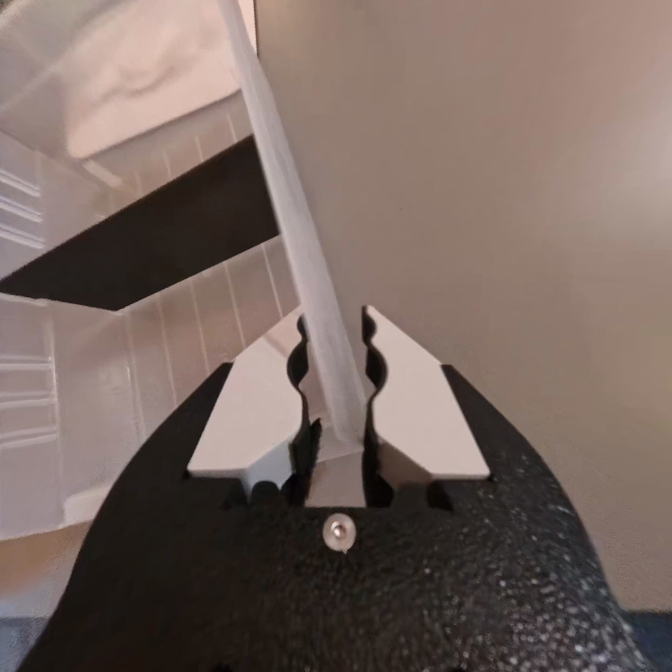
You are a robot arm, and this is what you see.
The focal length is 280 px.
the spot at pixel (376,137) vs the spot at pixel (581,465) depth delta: 57 millimeters
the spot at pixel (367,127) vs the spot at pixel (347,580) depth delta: 159 millimeters
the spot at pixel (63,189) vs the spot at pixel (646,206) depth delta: 146 millimeters
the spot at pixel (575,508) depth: 137 millimeters
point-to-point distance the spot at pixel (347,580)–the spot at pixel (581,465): 160 millimeters
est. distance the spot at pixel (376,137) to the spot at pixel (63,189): 329 millimeters
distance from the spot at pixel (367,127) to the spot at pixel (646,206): 172 millimeters
